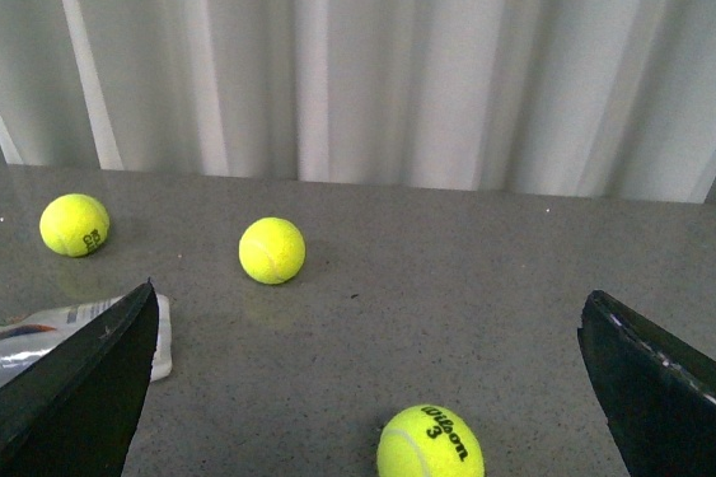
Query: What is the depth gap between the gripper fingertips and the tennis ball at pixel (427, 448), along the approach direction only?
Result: 0.112 metres.
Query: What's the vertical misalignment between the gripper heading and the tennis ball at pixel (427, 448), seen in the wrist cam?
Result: Down 0.223 metres.
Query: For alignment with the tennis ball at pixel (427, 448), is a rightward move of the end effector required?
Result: Yes.
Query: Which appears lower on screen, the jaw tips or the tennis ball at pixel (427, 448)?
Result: The tennis ball at pixel (427, 448).
